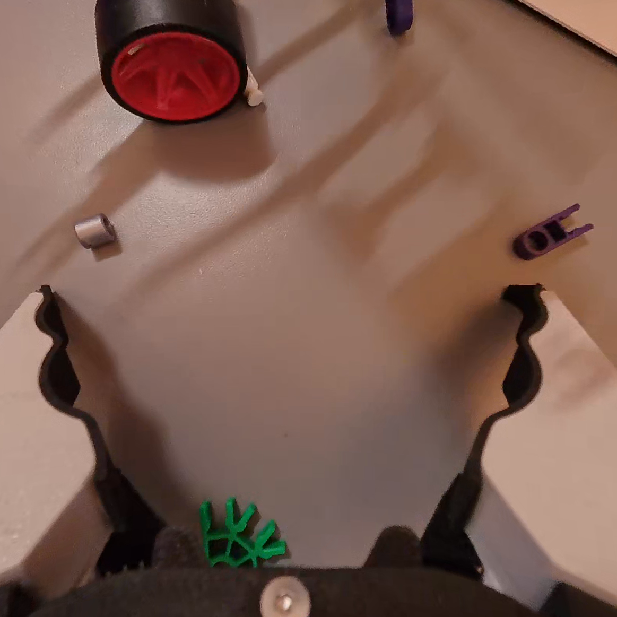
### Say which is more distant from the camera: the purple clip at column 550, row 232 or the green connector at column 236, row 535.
the purple clip

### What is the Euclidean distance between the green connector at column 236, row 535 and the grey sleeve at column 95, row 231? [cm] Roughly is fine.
~10 cm

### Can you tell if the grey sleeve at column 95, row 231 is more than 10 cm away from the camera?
yes

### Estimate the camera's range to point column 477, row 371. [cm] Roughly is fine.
~14 cm

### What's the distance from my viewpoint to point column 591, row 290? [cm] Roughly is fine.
~14 cm

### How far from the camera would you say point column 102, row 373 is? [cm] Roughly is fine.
~13 cm

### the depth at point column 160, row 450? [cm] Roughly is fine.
~13 cm

